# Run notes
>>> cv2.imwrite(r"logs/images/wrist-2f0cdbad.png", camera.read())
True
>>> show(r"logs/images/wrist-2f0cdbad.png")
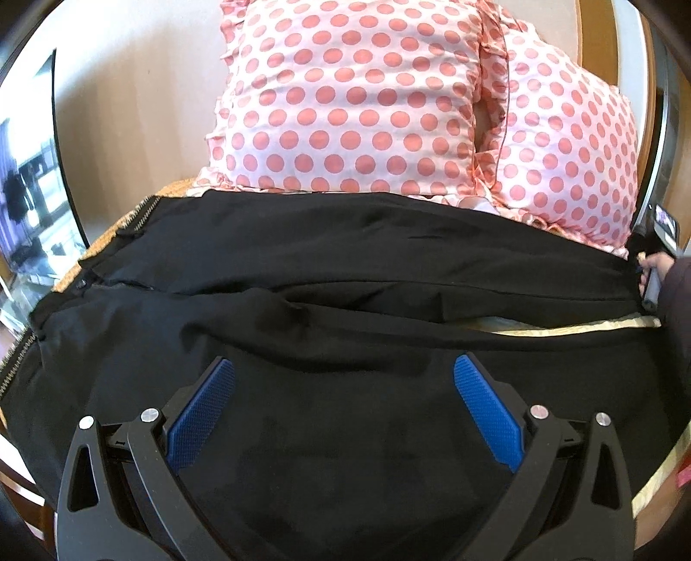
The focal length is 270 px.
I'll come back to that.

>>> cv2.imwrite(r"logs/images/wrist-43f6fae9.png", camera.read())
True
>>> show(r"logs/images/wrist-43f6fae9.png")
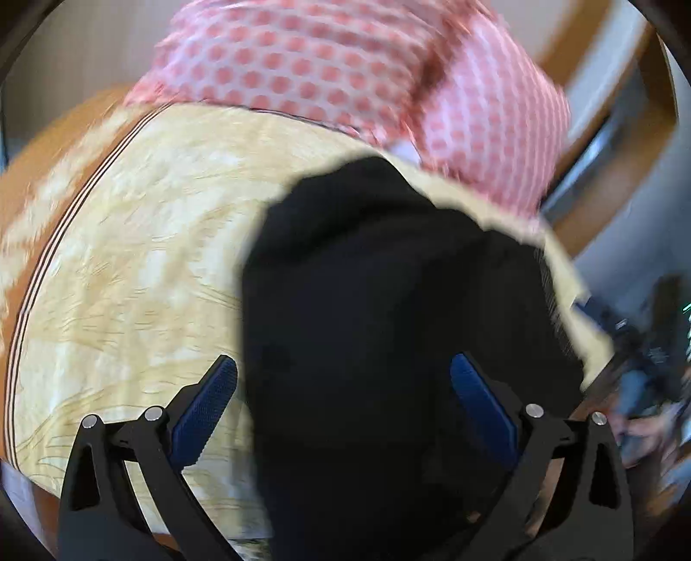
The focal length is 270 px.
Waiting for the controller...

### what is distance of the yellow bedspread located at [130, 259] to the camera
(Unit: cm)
about 13.7 cm

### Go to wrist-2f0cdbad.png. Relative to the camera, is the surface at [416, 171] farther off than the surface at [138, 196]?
no

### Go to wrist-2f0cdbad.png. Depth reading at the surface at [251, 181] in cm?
about 40.5 cm

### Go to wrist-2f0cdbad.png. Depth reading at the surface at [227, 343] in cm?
about 16.4 cm

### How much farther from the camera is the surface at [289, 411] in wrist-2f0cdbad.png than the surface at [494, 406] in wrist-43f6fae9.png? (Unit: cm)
7.4 cm

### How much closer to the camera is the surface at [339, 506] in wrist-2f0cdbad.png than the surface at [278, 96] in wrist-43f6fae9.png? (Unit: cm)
22.7 cm

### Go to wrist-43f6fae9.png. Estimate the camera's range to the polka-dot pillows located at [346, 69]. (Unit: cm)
about 32.3 cm

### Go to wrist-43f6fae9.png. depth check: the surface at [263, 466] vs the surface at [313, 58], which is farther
the surface at [313, 58]

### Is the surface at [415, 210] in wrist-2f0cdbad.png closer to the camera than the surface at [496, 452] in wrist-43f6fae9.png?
no

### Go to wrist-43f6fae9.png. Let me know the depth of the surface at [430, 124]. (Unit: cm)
about 45.2 cm

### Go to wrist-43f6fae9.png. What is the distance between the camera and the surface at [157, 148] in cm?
about 20.9 cm

